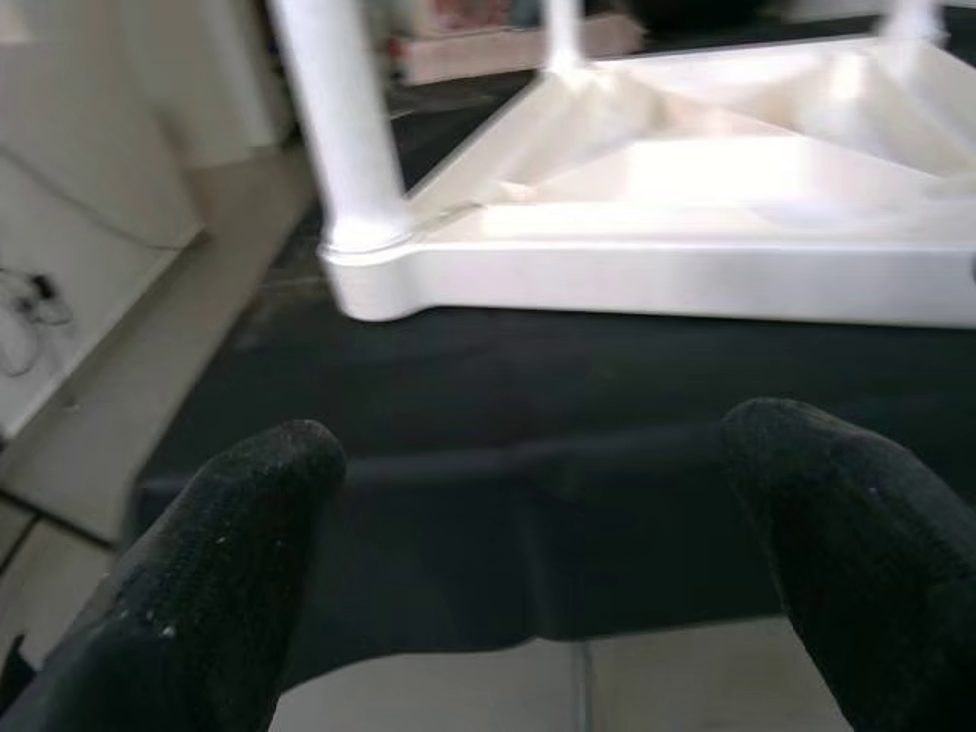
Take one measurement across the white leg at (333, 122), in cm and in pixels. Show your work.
Physical span ~ 3.7 cm
Edge pixels: (305, 129), (384, 112)
Span in pixels = sqrt((384 - 305)**2 + (129 - 112)**2) = 81 px
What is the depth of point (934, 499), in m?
0.07
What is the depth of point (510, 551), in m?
0.23
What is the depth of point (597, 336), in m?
0.28
